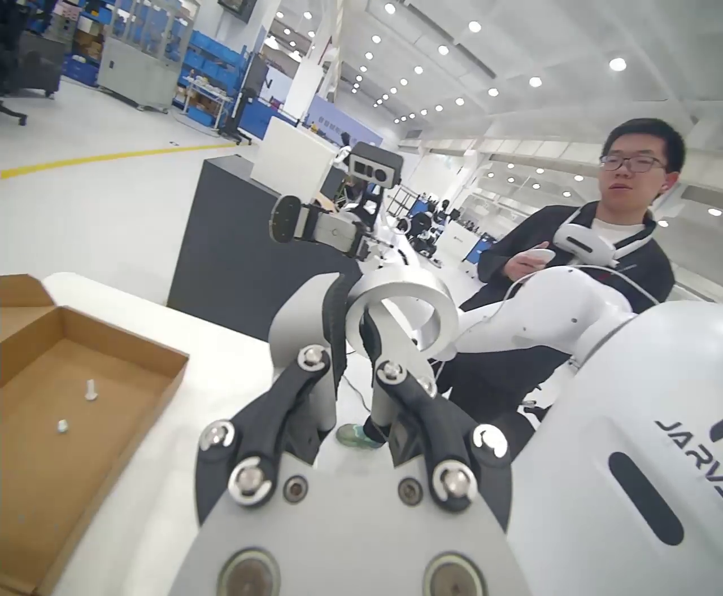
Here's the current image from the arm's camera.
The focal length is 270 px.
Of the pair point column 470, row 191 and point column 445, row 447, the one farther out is point column 470, row 191.
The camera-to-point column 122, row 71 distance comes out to 4.00 meters.
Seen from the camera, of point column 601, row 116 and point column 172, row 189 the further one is point column 601, row 116.
